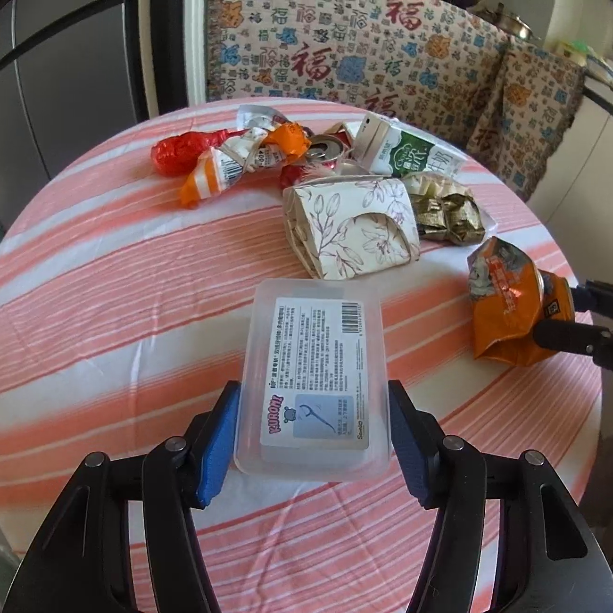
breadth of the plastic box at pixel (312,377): 5.7 cm
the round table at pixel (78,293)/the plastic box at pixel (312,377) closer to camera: The plastic box
